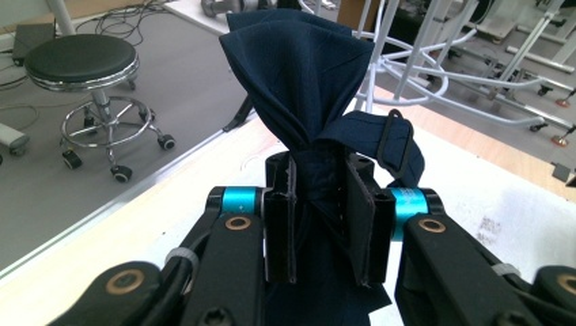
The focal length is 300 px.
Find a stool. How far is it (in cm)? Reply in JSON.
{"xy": [83, 63], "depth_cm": 90.2}
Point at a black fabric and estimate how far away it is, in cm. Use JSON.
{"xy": [299, 59], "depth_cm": 8.0}
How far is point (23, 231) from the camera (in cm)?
94.7
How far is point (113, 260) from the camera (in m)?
0.304
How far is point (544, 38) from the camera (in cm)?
279.8
